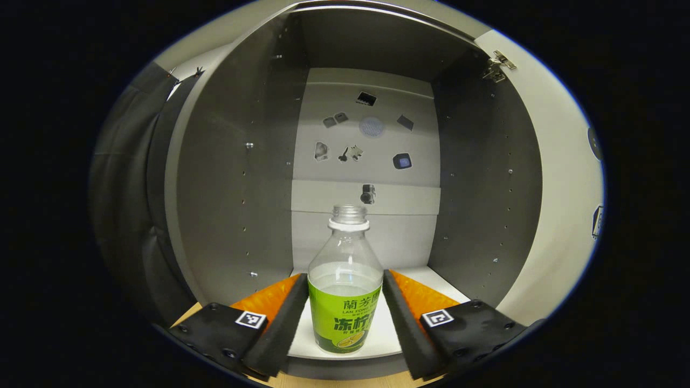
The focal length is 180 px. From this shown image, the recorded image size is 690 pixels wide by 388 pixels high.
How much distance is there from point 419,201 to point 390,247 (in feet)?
0.46

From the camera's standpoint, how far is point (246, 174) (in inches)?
6.44

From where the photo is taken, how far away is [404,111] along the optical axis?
371 mm

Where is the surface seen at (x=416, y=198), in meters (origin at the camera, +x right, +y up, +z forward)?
(0.168, -0.005, 0.371)

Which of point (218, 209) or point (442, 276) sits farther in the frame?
point (442, 276)

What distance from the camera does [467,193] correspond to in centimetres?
27.8

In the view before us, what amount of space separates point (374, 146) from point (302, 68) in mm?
286

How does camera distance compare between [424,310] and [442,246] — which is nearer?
[424,310]

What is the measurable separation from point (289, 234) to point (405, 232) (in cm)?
26.1

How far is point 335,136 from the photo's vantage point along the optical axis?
36.7 centimetres

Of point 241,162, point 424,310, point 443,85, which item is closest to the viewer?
point 424,310

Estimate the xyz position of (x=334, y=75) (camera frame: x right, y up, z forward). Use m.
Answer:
(-0.026, 0.375, 0.361)

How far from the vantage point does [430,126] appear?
373mm

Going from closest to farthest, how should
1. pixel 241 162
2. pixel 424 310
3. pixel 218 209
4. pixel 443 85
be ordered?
pixel 424 310 < pixel 218 209 < pixel 241 162 < pixel 443 85

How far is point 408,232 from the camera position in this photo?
0.38m

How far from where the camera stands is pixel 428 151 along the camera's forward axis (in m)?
0.38

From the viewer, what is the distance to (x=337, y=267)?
0.11 meters

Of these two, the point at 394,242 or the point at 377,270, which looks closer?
the point at 377,270

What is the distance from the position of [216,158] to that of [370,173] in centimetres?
30.9

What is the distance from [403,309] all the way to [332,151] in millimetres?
350

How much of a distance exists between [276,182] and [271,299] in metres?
0.21

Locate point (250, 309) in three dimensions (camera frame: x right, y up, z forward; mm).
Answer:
(-58, -80, 73)

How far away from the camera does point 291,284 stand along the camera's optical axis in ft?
0.38
